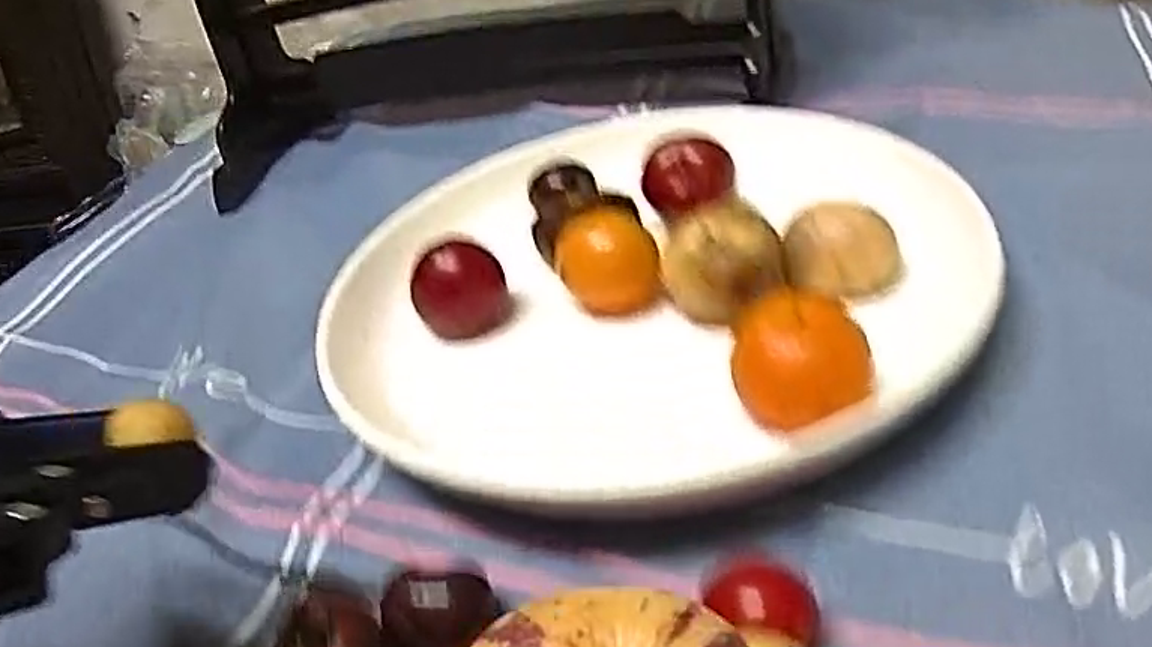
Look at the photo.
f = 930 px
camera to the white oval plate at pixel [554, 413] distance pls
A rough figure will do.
Around 32 cm.
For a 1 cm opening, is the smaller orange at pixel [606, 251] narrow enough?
No
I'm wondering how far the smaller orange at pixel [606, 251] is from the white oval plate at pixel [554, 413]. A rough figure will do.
approx 6 cm
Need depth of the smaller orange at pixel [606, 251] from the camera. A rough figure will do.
The camera is 33 cm from the smaller orange at pixel [606, 251].
